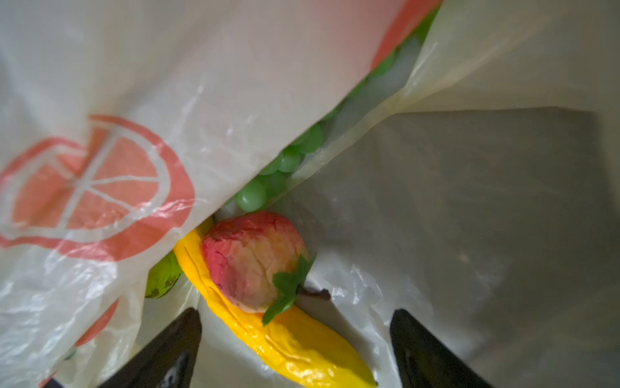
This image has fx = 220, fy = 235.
Because of the green fruit near (x=164, y=275), which side of the frame is the risky lane, right or left? Format: JSON -> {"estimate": "left"}
Is pulling the green fruit near (x=164, y=275) to the left in the photo a way to move it away from the yellow banana? Format: JSON -> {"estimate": "yes"}
If a depth cutoff kept only the closer of the strawberry near (x=248, y=259) and the green fruit near (x=164, y=275), would the strawberry near (x=248, y=259) be cut out? Format: JSON -> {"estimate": "no"}
